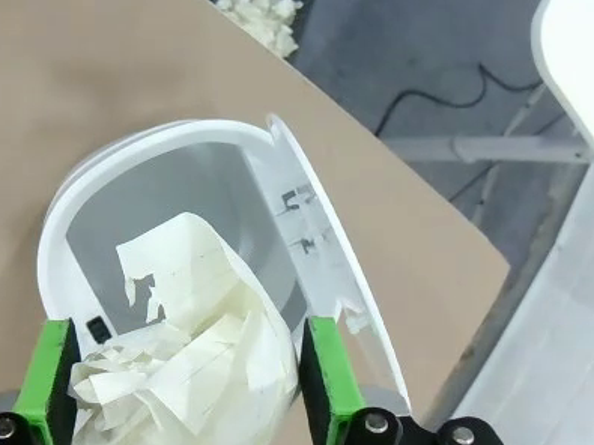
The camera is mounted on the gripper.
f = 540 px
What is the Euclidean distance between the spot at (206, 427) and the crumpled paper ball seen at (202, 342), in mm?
22 mm
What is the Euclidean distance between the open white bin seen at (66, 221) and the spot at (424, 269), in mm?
314 mm
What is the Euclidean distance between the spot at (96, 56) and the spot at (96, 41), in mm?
10 mm
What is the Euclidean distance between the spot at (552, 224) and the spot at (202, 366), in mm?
1828 mm
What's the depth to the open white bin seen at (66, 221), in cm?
20.6 cm
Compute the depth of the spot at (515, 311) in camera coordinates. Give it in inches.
65.2 in
